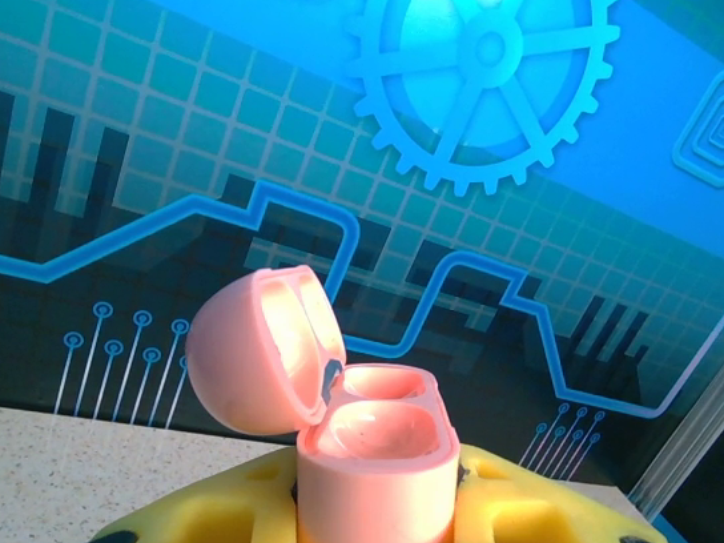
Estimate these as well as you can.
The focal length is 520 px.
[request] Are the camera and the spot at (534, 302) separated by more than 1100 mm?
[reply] Nope.
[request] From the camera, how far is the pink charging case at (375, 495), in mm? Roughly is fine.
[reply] Maybe 59 mm.
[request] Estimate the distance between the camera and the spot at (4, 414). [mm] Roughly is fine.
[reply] 496 mm or so.
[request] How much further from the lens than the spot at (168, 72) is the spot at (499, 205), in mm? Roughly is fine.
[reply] 137 mm behind.
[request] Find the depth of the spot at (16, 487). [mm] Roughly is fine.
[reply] Close to 432 mm.
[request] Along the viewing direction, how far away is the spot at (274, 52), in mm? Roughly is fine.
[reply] Close to 457 mm.
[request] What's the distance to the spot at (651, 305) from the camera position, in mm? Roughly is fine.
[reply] Roughly 700 mm from the viewpoint.
